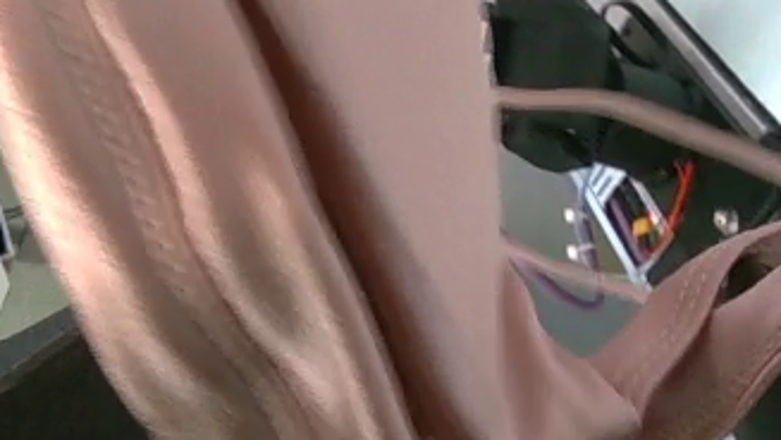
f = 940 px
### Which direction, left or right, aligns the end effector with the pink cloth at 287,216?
left

